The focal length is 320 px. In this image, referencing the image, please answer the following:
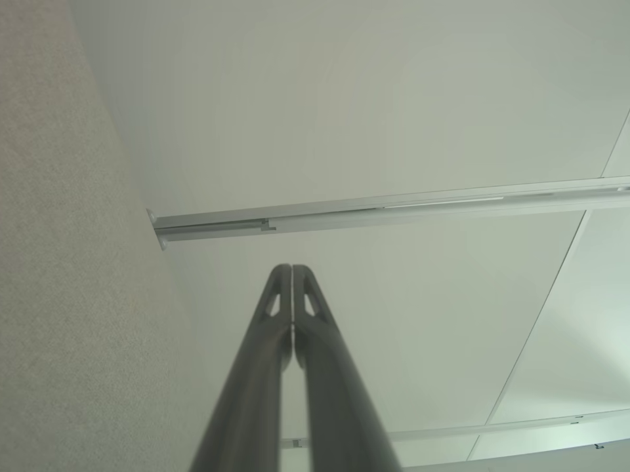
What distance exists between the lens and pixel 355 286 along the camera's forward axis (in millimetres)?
803

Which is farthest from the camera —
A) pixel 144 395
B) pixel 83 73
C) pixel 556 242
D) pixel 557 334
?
pixel 557 334

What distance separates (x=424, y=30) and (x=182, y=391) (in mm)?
673

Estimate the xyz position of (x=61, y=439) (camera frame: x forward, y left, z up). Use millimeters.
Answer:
(205, 171, -139)

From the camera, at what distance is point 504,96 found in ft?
1.91

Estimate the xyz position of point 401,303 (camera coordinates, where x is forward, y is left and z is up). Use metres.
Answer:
(0.836, -0.218, -0.172)

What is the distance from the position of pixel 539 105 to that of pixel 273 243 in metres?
0.58

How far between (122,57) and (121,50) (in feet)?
0.03

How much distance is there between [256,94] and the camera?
0.57 meters

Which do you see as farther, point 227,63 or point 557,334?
point 557,334

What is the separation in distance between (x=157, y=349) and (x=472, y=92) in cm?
63.8

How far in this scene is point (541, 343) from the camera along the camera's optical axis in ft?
3.10

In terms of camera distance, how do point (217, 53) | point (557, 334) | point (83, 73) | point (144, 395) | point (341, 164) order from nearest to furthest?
1. point (83, 73)
2. point (144, 395)
3. point (217, 53)
4. point (341, 164)
5. point (557, 334)

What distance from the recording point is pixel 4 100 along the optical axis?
18.2 centimetres

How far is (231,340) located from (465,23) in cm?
88.8

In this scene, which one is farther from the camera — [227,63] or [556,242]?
[556,242]

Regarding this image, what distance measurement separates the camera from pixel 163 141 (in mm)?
600

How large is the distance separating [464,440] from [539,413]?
0.897ft

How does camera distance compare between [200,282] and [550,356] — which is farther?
[550,356]

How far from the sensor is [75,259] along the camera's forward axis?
0.24 m

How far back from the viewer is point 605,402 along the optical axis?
3.683 feet

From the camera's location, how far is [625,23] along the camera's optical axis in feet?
1.72

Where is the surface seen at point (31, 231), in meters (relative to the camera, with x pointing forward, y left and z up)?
(0.198, 0.186, 0.003)
